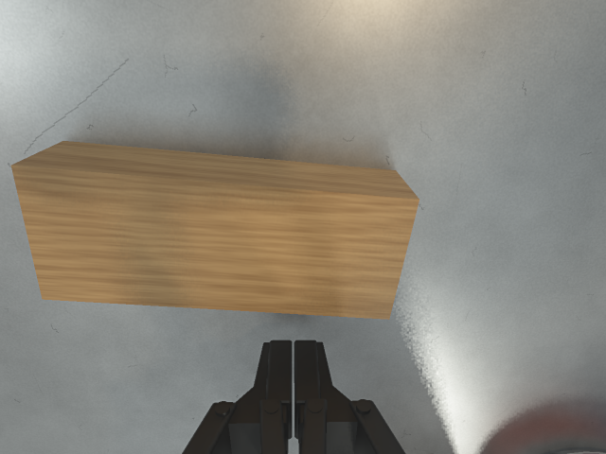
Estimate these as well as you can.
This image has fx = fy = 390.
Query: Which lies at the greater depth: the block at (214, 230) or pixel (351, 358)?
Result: Pixel (351, 358).
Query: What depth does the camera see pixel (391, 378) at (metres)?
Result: The camera is 0.182 m from pixel (391, 378).
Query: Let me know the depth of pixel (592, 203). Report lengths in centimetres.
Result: Around 14.6 cm.
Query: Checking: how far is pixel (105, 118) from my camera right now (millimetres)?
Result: It's 126 mm away.
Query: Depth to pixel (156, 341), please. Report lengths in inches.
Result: I'd estimate 6.6 in.
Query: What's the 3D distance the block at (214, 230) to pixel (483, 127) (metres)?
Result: Roughly 0.095 m.
